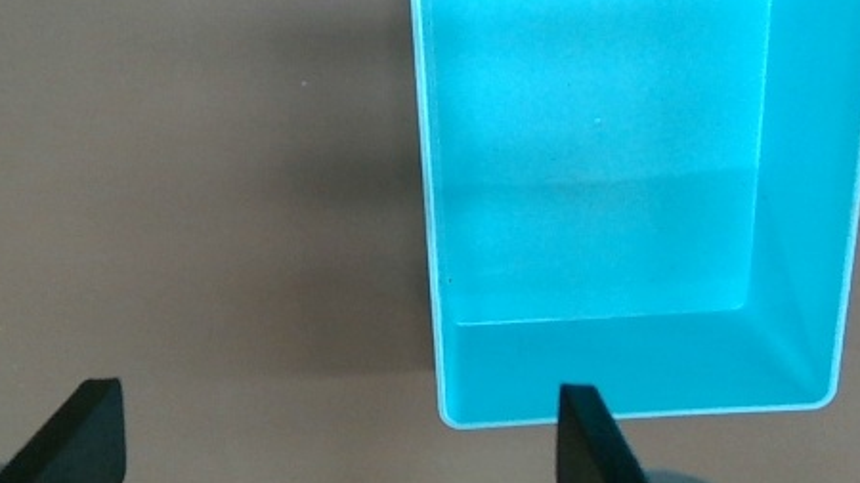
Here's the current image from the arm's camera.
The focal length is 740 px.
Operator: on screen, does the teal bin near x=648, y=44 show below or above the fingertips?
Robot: above
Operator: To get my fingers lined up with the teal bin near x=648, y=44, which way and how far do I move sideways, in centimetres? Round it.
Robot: right by 18
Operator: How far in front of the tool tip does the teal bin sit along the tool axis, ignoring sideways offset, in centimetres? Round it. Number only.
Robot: 33
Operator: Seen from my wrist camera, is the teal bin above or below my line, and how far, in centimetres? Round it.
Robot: up by 8
